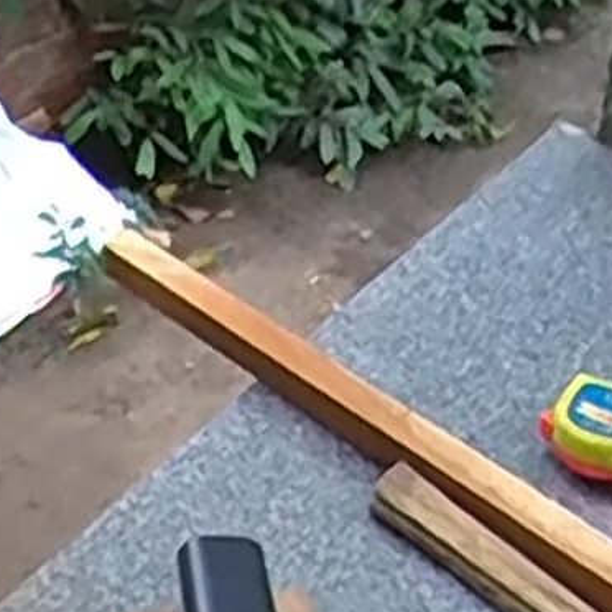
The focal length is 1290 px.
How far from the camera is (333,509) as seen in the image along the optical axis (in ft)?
2.530

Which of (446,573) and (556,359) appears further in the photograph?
(556,359)

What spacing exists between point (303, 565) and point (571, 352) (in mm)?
260

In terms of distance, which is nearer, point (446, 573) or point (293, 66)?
point (446, 573)

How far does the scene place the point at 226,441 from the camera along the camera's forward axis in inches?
32.31

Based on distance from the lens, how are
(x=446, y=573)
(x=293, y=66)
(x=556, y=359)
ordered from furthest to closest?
1. (x=293, y=66)
2. (x=556, y=359)
3. (x=446, y=573)

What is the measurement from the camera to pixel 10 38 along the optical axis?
2.805 metres

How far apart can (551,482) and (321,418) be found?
0.488 feet

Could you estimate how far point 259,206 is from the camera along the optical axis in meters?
2.869

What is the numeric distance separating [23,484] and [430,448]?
159.6cm

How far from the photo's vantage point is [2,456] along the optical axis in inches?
90.02

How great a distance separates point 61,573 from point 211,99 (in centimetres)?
211.1

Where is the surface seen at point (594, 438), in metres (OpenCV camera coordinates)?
(0.173, 0.079, 0.770)

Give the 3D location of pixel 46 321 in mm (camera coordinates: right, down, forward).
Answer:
(-504, 30, 2519)

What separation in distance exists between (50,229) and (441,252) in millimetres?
1624

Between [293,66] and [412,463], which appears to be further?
[293,66]

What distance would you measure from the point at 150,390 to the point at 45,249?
1.165ft

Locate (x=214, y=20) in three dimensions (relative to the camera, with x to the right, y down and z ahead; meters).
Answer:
(-0.199, -0.622, 2.810)

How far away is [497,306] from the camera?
929 mm

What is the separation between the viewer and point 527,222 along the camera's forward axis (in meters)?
1.006

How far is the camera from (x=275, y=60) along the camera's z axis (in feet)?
9.199

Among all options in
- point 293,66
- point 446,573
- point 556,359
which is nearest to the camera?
point 446,573

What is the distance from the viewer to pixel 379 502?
0.759 m
